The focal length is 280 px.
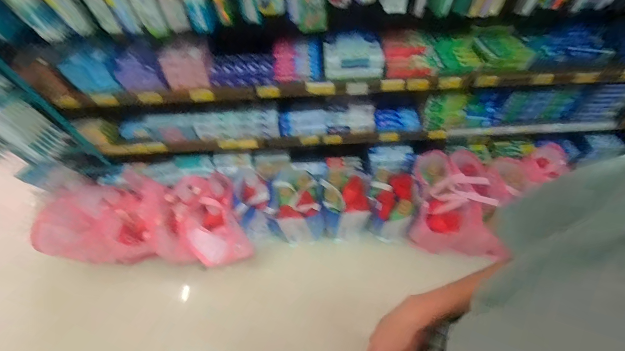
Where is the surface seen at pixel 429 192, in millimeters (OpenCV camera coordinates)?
(576, 85, 1388)

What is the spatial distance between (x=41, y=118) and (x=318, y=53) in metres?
1.19

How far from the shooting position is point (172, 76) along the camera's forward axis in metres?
1.11

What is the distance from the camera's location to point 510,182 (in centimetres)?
136.1

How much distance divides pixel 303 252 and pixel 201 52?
43.27 inches

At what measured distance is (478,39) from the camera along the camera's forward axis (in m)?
1.21

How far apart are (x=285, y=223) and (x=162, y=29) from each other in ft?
2.99

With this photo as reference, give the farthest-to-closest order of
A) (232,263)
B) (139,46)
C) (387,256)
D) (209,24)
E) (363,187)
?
(387,256)
(363,187)
(232,263)
(139,46)
(209,24)

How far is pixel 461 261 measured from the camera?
1.53 metres

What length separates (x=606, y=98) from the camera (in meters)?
1.38

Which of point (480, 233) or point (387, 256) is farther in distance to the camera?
point (387, 256)

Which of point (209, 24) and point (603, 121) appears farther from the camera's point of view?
point (603, 121)

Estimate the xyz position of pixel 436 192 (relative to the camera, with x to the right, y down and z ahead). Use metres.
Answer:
(0.602, 0.085, 1.375)

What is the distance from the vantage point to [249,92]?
118.2 cm

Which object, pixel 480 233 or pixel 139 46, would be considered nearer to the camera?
pixel 139 46

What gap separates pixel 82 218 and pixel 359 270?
1497 mm

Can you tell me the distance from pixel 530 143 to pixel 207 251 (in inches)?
71.57

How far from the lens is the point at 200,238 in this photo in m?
1.30

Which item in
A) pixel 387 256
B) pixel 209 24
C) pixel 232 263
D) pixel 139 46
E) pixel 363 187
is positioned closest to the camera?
pixel 209 24

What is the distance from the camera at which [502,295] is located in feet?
0.97

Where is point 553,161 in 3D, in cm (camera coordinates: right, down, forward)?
(122.8, -7.3, 143.6)

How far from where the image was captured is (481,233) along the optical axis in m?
1.35

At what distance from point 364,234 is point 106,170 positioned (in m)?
1.47
